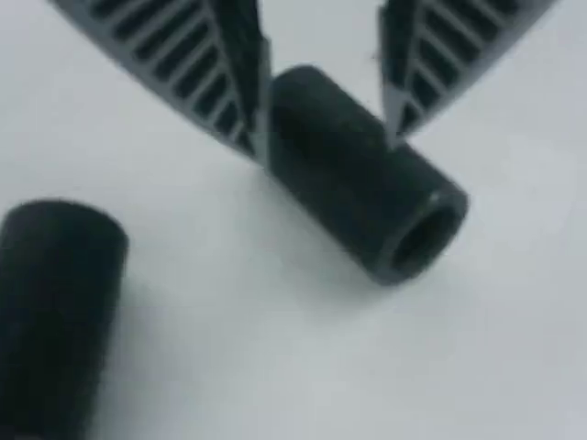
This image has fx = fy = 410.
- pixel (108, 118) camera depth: 6 in
